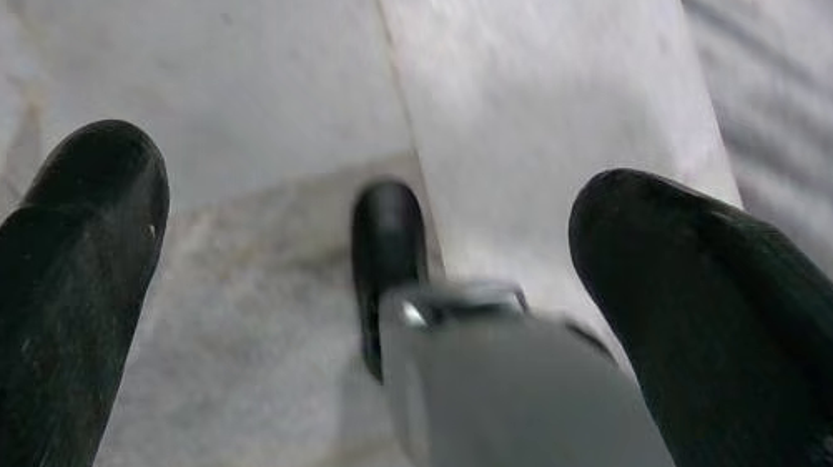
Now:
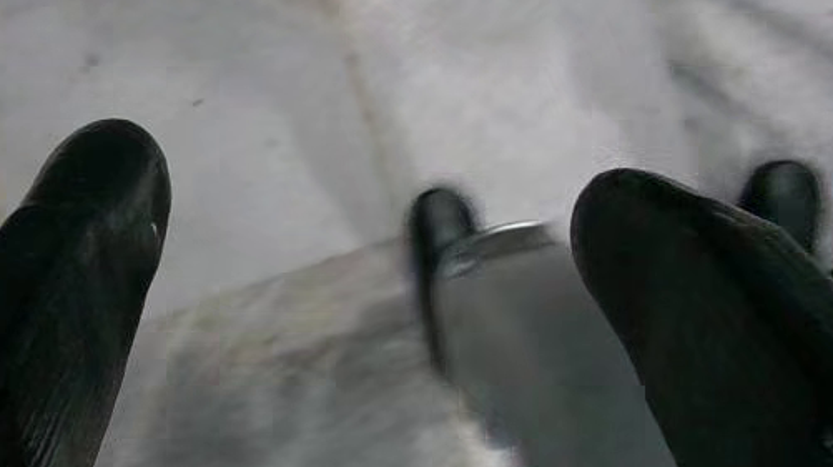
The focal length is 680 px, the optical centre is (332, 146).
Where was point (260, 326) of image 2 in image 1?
[273, 231]
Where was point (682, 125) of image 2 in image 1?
[695, 55]
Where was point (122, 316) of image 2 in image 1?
on the gripper
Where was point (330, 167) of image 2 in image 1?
[348, 81]
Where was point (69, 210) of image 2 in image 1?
on the gripper
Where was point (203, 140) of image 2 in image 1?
[231, 51]
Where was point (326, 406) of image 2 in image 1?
[334, 314]
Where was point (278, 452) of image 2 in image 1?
[284, 358]
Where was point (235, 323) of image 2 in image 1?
[250, 226]
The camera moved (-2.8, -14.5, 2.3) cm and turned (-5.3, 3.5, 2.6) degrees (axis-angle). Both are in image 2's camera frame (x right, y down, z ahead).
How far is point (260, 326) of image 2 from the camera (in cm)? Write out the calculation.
Match in image 1: (273, 231)
Lens distortion: small
Without the rotation = (273, 231) rotated by (5.3, -3.5, -2.6) degrees = (234, 172)
Disparity in y = 172 − 326 = -154 px
Pixels from centre = 172 − 146 = 26 px
Depth = (focal length × move down − pixels from centre × move ahead) ÷ disparity = (680 × (-14.5) − 26 × 2.3) ÷ (-154) = (-9860 − 59.8) ÷ (-154) = -9919.8 ÷ (-154) = 64.4 cm
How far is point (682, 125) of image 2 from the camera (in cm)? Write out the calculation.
Match in image 1: (695, 55)
Lens distortion: small
Without the rotation = (695, 55) rotated by (5.3, -3.5, -2.6) degrees = (643, -22)
Disparity in y = -22 − 125 = -147 px
Pixels from centre = -22 − 146 = -168 px
Depth = (focal length × move down − pixels from centre × move ahead) ÷ disparity = (680 × (-14.5) − (-168) × 2.3) ÷ (-147) = (-9860 − (-386.4)) ÷ (-147) = -9473.6 ÷ (-147) = 64.4 cm
